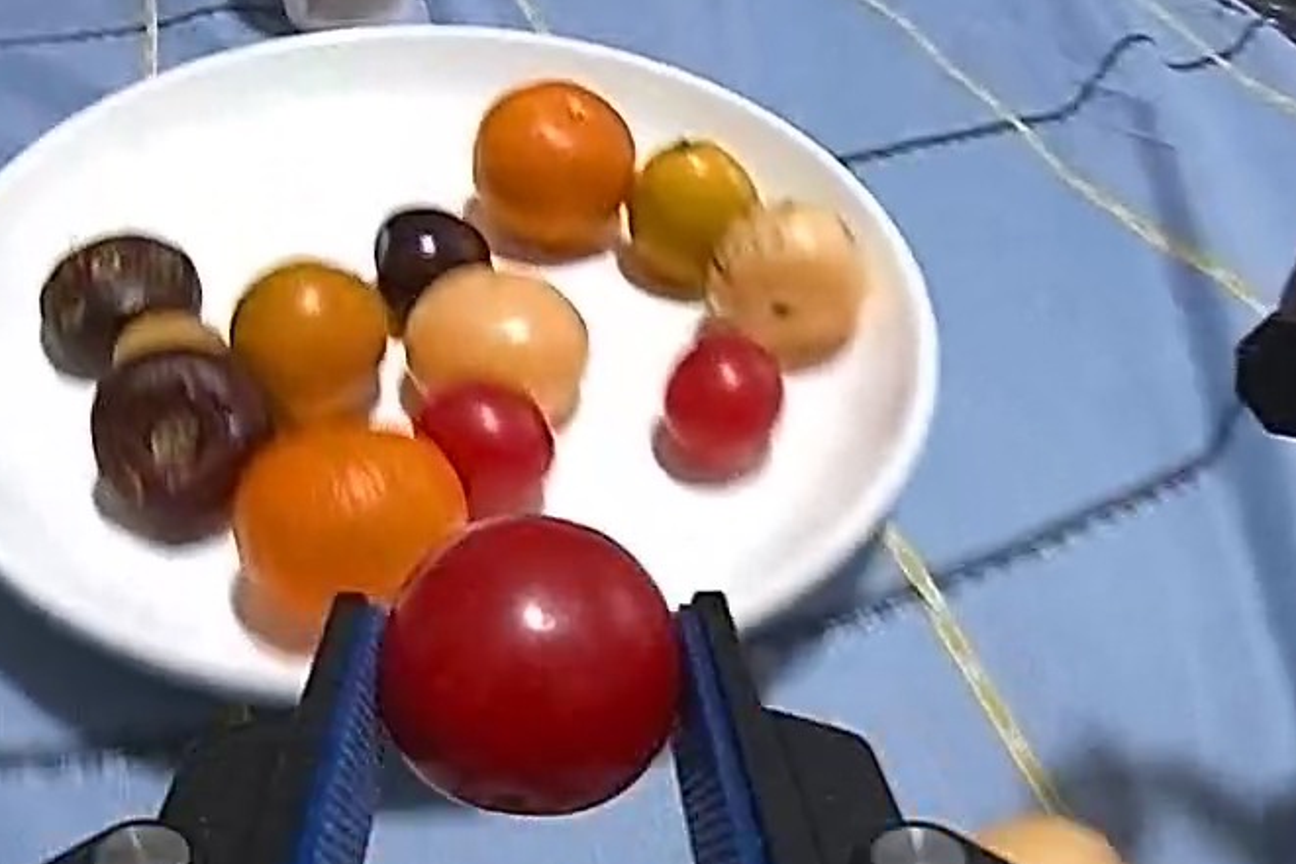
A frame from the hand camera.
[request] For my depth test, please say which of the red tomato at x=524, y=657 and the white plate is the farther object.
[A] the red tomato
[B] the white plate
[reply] [B] the white plate
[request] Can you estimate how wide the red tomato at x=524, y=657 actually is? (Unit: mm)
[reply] 27 mm
